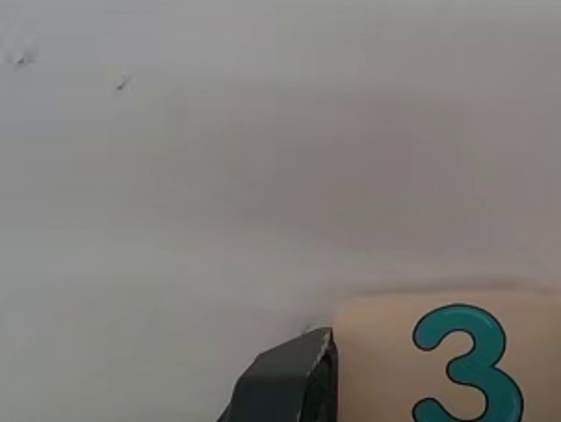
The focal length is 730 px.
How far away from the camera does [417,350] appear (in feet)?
0.303

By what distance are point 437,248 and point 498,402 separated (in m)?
0.034

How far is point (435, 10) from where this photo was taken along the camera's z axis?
0.141 metres

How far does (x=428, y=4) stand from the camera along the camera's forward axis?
0.465 ft

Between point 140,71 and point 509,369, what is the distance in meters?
0.088

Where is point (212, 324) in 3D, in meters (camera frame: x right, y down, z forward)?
(-0.010, 0.017, 0.113)

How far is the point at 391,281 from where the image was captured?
0.113 m

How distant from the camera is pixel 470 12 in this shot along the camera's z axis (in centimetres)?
13.9

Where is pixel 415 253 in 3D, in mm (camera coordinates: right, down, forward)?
(22, 7, 115)

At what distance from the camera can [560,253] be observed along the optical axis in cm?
11.1

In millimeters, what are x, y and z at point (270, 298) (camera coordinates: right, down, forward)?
(-1, 14, 114)

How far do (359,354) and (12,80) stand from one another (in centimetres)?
8.8

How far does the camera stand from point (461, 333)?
93mm

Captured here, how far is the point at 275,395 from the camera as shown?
74mm

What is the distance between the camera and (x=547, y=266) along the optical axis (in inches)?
4.35
